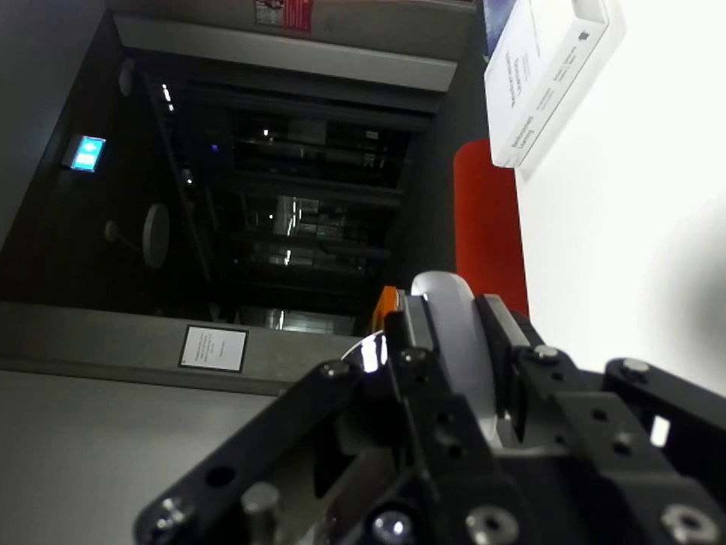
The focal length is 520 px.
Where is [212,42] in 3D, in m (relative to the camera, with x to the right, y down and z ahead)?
(-1.154, -1.757, 3.938)

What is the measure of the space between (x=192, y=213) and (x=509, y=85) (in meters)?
5.589

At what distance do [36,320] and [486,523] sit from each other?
2.941 meters

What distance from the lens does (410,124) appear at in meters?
4.692

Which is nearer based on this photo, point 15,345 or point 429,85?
point 15,345

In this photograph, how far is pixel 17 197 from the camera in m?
2.906

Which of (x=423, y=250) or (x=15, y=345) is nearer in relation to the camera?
(x=15, y=345)

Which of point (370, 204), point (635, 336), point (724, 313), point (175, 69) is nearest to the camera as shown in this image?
point (724, 313)

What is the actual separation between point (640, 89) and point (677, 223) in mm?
147

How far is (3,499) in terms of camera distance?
2.358 metres

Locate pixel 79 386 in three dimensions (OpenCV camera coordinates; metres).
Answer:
(-1.448, 0.582, 2.622)

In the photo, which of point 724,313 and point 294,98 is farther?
point 294,98

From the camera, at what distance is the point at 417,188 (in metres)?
4.932

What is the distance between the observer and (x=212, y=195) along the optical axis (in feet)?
19.073

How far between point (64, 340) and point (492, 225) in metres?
2.364

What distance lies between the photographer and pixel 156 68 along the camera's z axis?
14.040 ft

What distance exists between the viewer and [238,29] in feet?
12.725

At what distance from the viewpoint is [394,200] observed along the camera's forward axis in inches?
225.97

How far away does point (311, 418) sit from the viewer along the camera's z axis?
10.6 cm

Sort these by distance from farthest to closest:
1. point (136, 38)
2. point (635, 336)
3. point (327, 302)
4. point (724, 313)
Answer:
point (327, 302), point (136, 38), point (635, 336), point (724, 313)

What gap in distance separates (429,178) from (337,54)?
1.232m

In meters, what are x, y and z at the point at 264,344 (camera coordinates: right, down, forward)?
(-0.501, 0.363, 2.617)

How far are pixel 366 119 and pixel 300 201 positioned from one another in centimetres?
161.1
